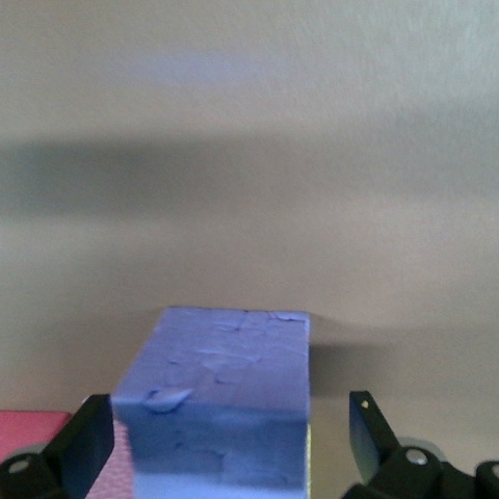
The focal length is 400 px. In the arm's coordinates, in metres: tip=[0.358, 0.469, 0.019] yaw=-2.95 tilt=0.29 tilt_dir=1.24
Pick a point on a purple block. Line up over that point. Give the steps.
Purple block: pixel (211, 400)
Spot straight below the gripper: (232, 397)
Offset right in the picture ≈ 0.001 m
Offset up in the picture ≈ 0.028 m
Picture right, in the arm's axes = (cos(yaw), sin(yaw)) = (cos(-2.95), sin(-2.95)) = (-0.982, -0.190)
Picture up, in the arm's axes = (-sin(yaw), cos(yaw)) = (0.190, -0.982)
Move = offset right * picture right + offset up * picture up = 0.001 * (-0.982, -0.190) + 0.028 * (0.190, -0.982) = (0.004, -0.028) m
Target = tip + move = (0.358, 0.469) + (0.004, -0.028) = (0.362, 0.441) m
Length of the move = sqrt(0.004^2 + (-0.028)^2) = 0.028 m
Lined up to begin with (within 0.02 m)? 0.028 >= 0.02, so no
